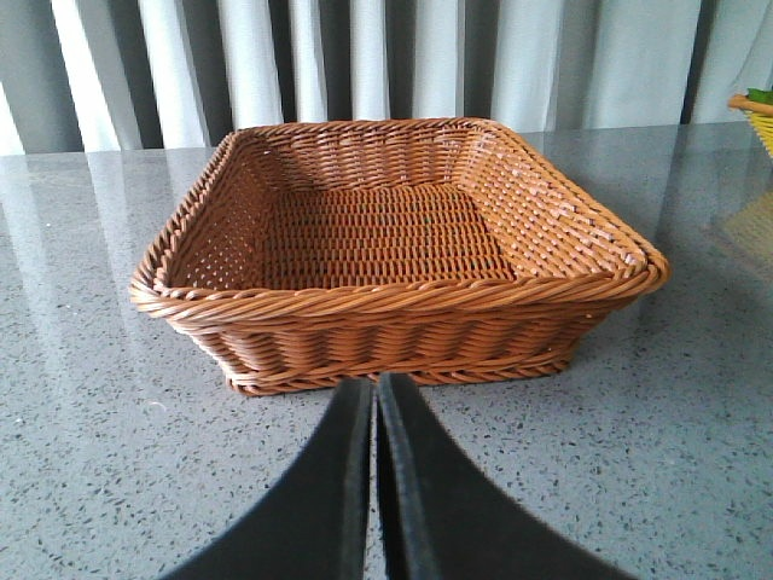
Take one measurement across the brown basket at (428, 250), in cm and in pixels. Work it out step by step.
Actual span ≈ 24.4 cm
Opposite edges: (137, 267), (640, 237)
Span in pixels = sqrt((640 - 137)^2 + (267 - 237)^2) = 504 px
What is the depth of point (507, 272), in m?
0.391
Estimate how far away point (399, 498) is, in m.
0.076
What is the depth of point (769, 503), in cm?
23.3
